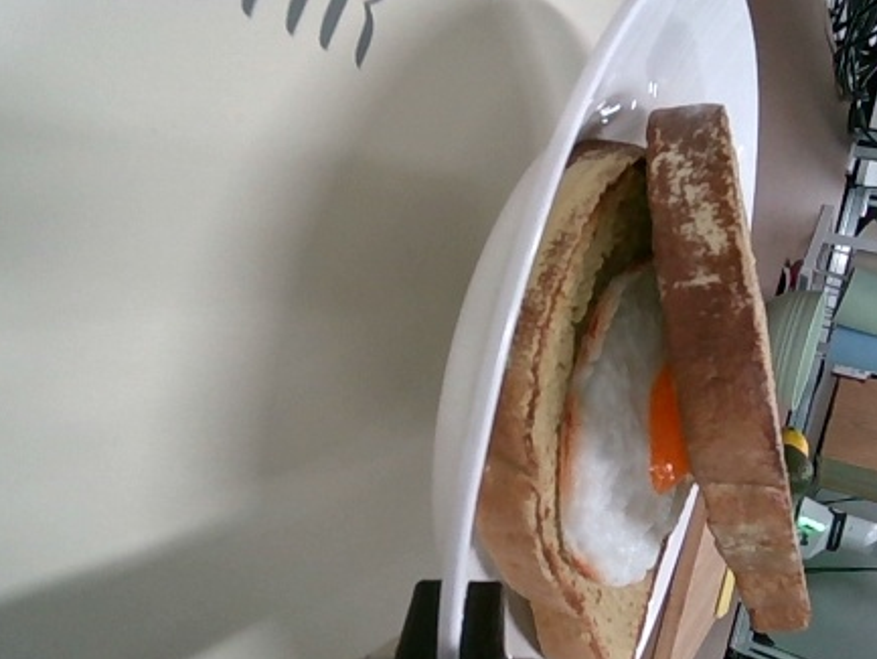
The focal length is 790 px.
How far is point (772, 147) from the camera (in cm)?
63.5
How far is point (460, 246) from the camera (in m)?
0.23
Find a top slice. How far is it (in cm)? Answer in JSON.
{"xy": [726, 363], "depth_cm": 15.7}
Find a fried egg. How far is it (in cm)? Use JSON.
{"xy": [634, 447], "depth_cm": 17.9}
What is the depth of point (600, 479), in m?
0.17
